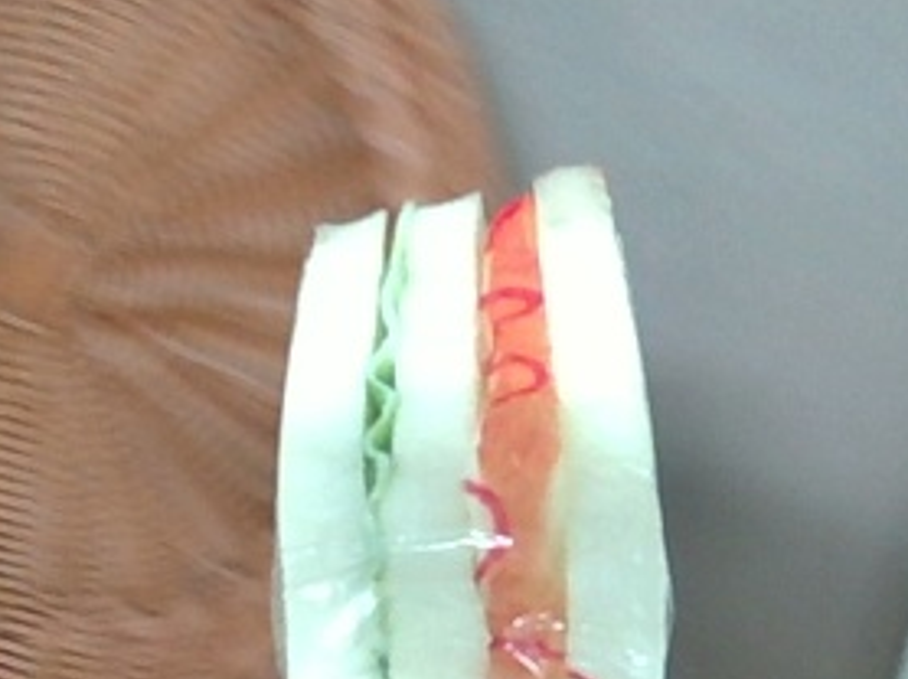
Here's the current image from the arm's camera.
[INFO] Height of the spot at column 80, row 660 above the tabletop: 2.7 centimeters.
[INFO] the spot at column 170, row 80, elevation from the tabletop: 1.5 centimeters.
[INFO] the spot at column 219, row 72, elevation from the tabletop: 1.6 centimeters.
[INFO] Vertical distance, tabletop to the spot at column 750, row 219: 0.0 centimeters.
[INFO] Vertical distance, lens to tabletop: 39.1 centimeters.
